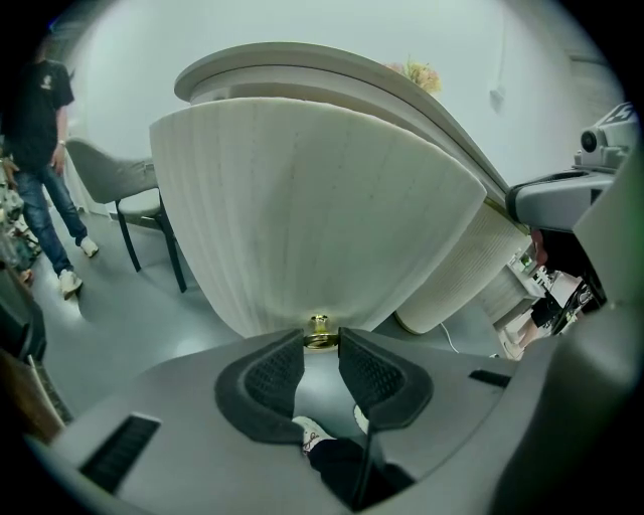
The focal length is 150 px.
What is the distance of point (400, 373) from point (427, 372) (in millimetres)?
11

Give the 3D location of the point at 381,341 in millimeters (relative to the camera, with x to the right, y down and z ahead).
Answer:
(37, 53, 81)

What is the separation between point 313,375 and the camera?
1.836ft

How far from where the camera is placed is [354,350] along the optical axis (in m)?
0.089

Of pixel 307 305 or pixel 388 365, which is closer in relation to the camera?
pixel 388 365

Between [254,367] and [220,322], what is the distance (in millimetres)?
749

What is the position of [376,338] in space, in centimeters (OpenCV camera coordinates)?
(3.5, 5.4, 8.7)

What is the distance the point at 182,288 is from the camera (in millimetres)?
641

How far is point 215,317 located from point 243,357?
0.761 m

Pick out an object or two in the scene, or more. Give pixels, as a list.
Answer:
- curved white wood-lined drawer (301, 200)

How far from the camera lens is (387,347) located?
0.072 metres

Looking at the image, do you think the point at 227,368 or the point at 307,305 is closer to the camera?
the point at 227,368

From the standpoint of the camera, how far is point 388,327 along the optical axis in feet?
2.155

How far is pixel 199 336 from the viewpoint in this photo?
540mm

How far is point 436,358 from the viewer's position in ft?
0.172

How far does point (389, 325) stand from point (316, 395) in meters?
0.462

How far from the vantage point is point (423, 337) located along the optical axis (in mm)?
655
